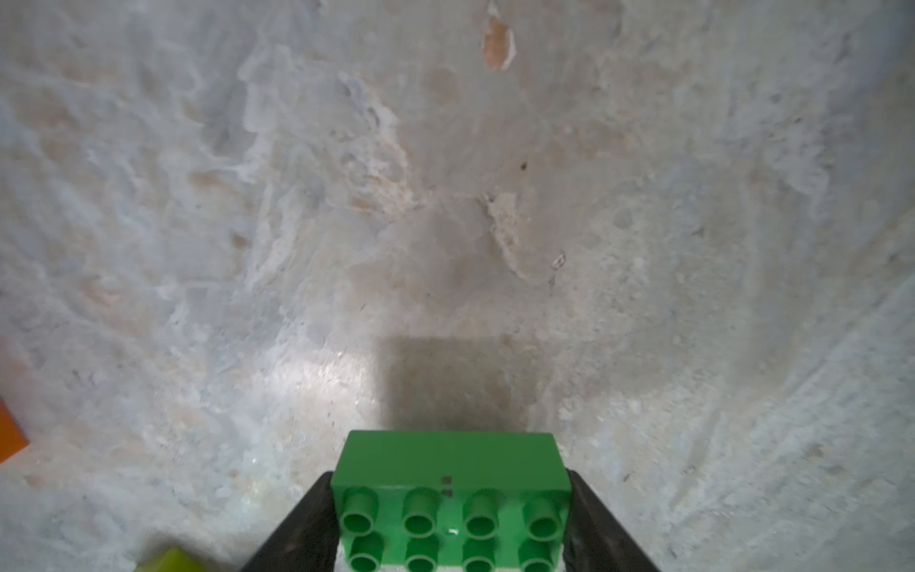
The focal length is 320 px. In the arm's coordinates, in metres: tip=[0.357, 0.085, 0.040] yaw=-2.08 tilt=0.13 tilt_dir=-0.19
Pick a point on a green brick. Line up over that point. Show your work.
Green brick: pixel (448, 461)
Spot straight below the gripper: (445, 486)
Offset right in the picture ≈ 0.000 m
Offset up in the picture ≈ 0.014 m
Picture right, in the arm's axes = (cos(yaw), sin(yaw)) = (cos(-2.08), sin(-2.08)) = (-0.487, -0.873)
Picture up, in the arm's axes = (-sin(yaw), cos(yaw)) = (0.873, -0.487)
Move = offset right · picture right + offset up · picture up = 0.000 · (-0.487, -0.873) + 0.014 · (0.873, -0.487) = (0.012, -0.007) m
Goal = tip + move = (0.357, 0.085) + (0.012, -0.007) = (0.369, 0.078) m
Length of the move = √(0.012² + (-0.007)²) = 0.014 m
Lined up already (within 0.02 m)? 0.014 < 0.02, so yes
